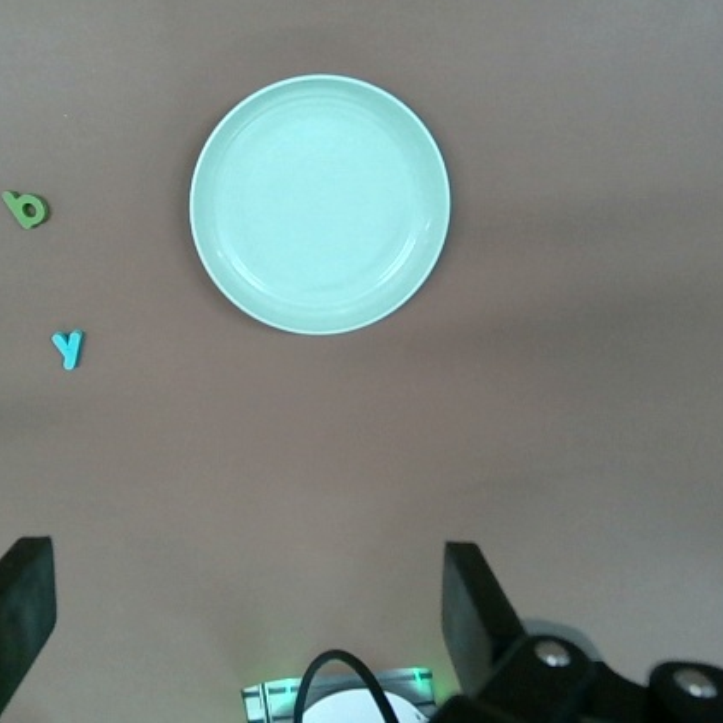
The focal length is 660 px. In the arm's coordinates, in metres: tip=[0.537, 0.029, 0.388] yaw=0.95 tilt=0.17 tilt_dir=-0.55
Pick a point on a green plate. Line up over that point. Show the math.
Green plate: pixel (322, 202)
Where the gripper would land: (274, 255)
Offset right in the picture ≈ 0.039 m
Offset up in the picture ≈ 0.042 m
Picture right, in the arm's axes = (cos(yaw), sin(yaw)) = (cos(0.95), sin(0.95)) = (0.582, 0.813)
Picture up, in the arm's axes = (-sin(yaw), cos(yaw)) = (-0.813, 0.582)
Move = offset right × picture right + offset up × picture up = 0.039 × (0.582, 0.813) + 0.042 × (-0.813, 0.582) = (-0.011, 0.056) m
New position = tip + move = (0.537, 0.029) + (-0.011, 0.056) = (0.526, 0.085) m
Distance to move = √((-0.011)² + 0.056²) = 0.057 m
Lined up before the move (within 0.02 m)? 0.057 ≥ 0.02, so no
